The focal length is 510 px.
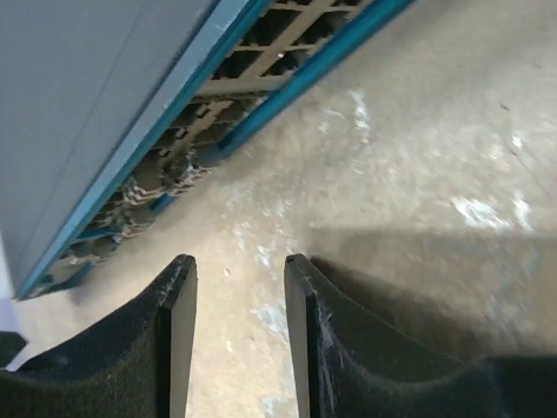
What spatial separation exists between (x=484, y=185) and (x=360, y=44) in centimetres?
4.3

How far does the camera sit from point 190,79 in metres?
0.104

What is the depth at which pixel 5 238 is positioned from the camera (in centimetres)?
35.3

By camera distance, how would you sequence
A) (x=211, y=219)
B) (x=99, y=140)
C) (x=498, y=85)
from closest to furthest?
1. (x=498, y=85)
2. (x=99, y=140)
3. (x=211, y=219)

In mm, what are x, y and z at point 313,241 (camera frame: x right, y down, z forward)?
(10, 10, 149)

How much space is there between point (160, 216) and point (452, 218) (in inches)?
6.08

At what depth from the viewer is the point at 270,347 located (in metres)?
0.179

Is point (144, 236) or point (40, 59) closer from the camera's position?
point (40, 59)

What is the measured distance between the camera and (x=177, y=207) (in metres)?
0.218

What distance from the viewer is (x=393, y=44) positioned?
11.3 cm

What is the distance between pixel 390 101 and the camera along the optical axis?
0.384 feet

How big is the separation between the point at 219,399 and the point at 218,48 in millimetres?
169

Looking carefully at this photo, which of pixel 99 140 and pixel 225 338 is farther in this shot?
pixel 225 338

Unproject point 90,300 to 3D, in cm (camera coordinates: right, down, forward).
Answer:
(-13.9, 6.8, 36.8)

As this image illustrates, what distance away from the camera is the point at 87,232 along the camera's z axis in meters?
0.216

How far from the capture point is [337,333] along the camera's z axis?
8.7 centimetres

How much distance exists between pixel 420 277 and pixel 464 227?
1.8 cm

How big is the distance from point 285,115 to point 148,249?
0.439 ft

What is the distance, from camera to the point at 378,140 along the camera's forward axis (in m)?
0.122

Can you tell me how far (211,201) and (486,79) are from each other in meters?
0.117

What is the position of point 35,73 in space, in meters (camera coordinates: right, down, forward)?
(-0.100, -0.056, 0.204)

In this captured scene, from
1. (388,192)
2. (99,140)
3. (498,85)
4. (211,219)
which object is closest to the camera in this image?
(498,85)
